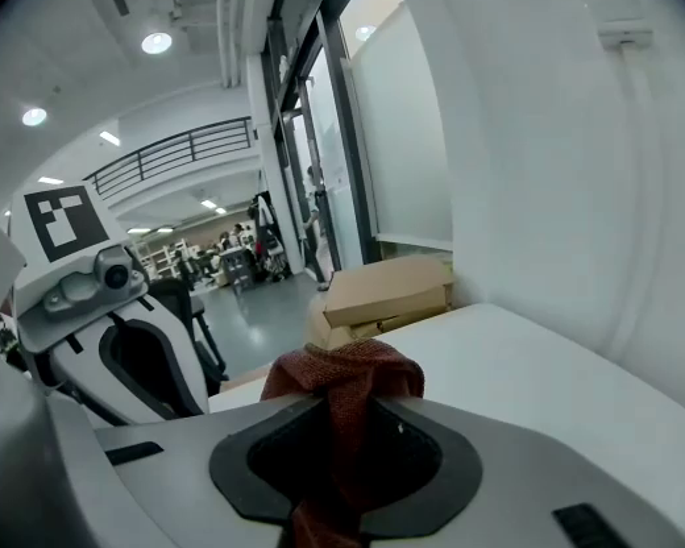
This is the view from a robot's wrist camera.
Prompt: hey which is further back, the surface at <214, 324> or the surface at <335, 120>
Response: surface at <214, 324>

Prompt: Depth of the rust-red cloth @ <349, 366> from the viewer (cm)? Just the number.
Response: 9.2

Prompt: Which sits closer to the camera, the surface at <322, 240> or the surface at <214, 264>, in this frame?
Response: surface at <322, 240>

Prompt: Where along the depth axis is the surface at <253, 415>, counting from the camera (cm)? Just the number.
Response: 6.4

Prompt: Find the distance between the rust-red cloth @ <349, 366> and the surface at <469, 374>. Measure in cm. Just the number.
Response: 23.5

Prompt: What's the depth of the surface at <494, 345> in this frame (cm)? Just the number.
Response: 25.8

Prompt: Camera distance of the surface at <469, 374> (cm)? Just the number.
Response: 22.4

